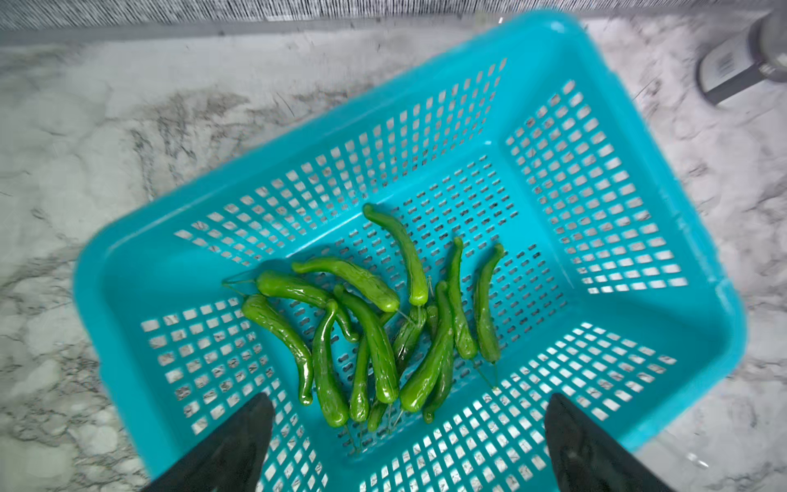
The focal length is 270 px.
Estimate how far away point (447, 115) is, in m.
0.22
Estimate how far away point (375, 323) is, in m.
0.23
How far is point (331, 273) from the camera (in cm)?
25.8
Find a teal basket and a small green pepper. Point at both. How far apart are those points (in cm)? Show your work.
Teal basket: pixel (501, 147), depth: about 28.5 cm
Small green pepper: pixel (365, 281), depth: about 22.5 cm
Difference across the image: about 18.2 cm
Depth difference = 28.5 - 22.5 = 6.0 cm
Straight-line distance = sqrt(difference across the image^2 + depth difference^2) = sqrt(18.2^2 + 6.0^2) = 19.2 cm
